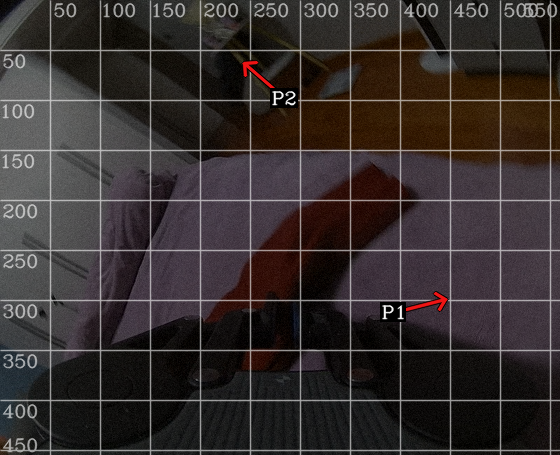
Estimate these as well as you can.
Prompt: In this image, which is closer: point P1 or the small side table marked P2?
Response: point P1

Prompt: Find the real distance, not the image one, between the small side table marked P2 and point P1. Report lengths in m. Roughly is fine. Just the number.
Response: 1.88

